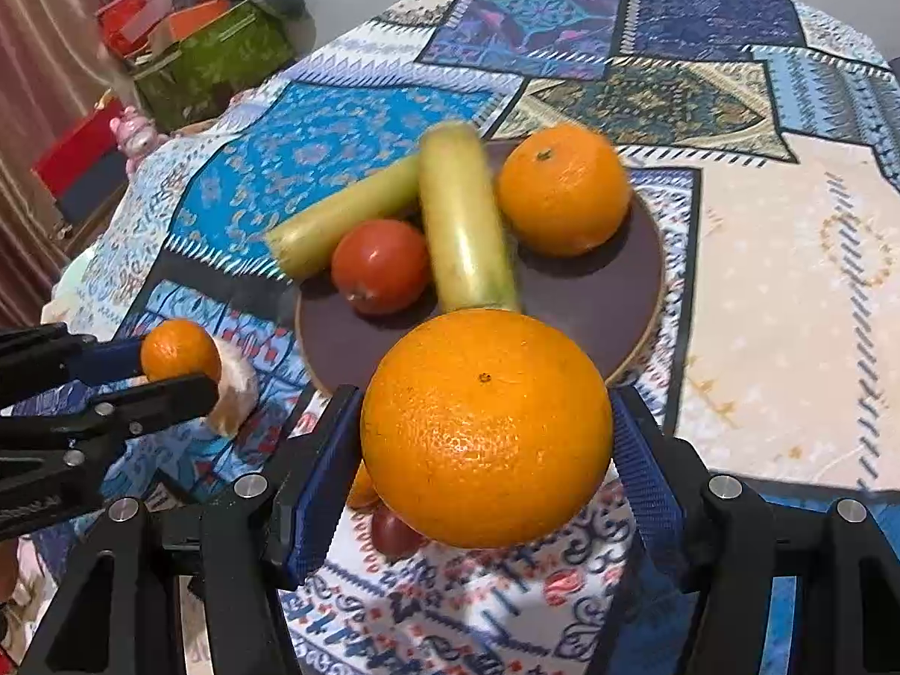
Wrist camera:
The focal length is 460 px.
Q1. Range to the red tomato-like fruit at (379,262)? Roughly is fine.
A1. 22 centimetres.

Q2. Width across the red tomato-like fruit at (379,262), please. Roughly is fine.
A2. 5 centimetres.

